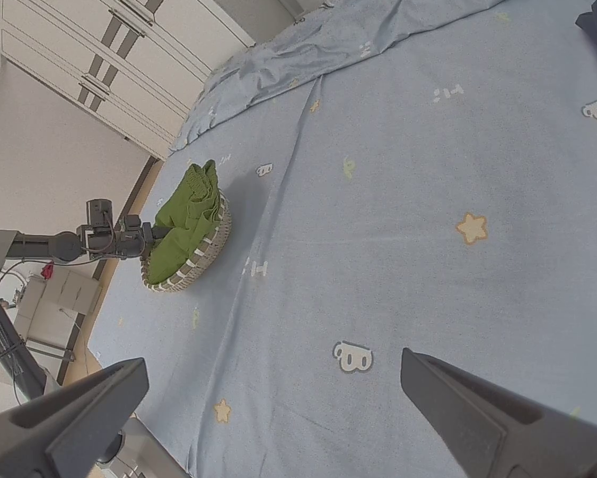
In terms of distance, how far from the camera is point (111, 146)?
8.548ft

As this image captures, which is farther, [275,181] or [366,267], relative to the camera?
[275,181]

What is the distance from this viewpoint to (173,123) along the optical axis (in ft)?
5.93

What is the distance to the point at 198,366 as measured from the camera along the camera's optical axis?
0.46 m

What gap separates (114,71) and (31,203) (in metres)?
1.92

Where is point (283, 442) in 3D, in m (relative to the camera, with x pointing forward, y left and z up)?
(0.304, 0.013, -0.259)

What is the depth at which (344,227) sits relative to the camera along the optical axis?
403 mm

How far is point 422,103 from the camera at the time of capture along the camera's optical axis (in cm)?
40.9

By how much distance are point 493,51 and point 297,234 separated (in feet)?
1.51

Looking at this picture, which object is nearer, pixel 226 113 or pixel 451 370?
pixel 451 370

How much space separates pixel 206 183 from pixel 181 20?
1.14m

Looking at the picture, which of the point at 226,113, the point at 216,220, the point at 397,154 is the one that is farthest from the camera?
the point at 226,113

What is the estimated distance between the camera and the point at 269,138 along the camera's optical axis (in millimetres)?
662

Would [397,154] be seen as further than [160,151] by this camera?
No

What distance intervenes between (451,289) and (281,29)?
155.8 cm

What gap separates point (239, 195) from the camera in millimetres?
629

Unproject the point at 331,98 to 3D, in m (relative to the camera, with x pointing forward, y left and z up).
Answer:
(0.573, -0.079, 0.311)

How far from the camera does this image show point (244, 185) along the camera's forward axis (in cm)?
63.1

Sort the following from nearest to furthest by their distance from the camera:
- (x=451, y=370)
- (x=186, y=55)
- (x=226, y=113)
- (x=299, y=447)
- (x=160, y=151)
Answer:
1. (x=451, y=370)
2. (x=299, y=447)
3. (x=226, y=113)
4. (x=186, y=55)
5. (x=160, y=151)

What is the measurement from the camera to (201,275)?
576mm

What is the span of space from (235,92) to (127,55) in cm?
106.9

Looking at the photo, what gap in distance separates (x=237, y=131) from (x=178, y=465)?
0.86 metres

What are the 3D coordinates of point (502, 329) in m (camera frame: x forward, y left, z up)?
(0.230, -0.200, -0.088)
